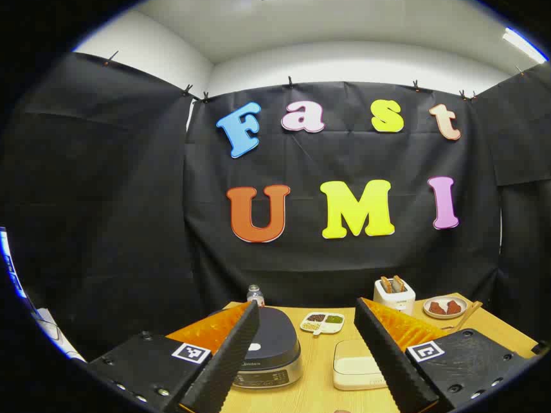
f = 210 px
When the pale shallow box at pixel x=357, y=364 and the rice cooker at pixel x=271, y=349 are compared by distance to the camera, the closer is the rice cooker.
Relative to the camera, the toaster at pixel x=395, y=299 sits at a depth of fifty centimetres.
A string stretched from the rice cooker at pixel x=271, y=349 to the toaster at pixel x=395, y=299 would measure forty-four centimetres.
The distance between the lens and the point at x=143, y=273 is seventy-four centimetres.
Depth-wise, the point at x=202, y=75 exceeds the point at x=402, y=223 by forty centimetres.
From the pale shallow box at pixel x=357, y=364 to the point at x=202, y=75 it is two hundred five centimetres.
